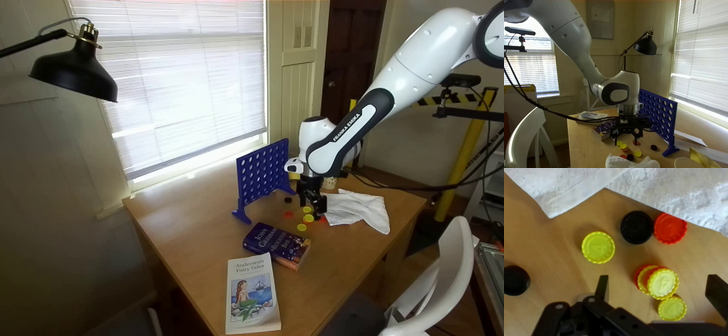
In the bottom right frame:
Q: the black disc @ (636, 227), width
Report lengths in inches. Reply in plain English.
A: From the image, the width of the black disc @ (636, 227) is estimated at 1.2 inches.
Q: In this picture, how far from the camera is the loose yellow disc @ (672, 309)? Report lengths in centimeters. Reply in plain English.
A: The loose yellow disc @ (672, 309) appears at a camera distance of 20.2 centimeters.
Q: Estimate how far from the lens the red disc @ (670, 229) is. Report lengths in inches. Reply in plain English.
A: The red disc @ (670, 229) is at a depth of 6.8 inches.
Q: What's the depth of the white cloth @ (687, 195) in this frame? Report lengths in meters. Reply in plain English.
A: The white cloth @ (687, 195) appears at a camera distance of 0.150 meters.
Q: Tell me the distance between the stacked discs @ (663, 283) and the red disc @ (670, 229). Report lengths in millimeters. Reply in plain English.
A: The 3D distance between the stacked discs @ (663, 283) and the red disc @ (670, 229) comes to 52 millimeters.
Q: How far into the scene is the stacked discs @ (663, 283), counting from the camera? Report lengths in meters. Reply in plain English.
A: In this image, the depth of the stacked discs @ (663, 283) is roughly 0.173 meters.
